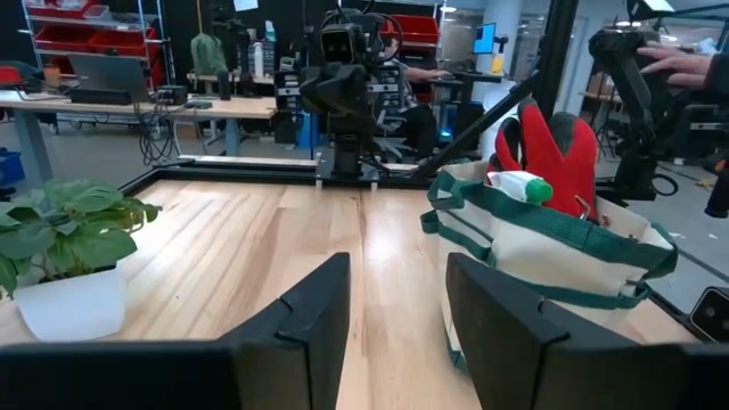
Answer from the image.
- tool-frame move to the white pot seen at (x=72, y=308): Left: 0.251 m, then down: 0.122 m, then forward: 0.154 m.
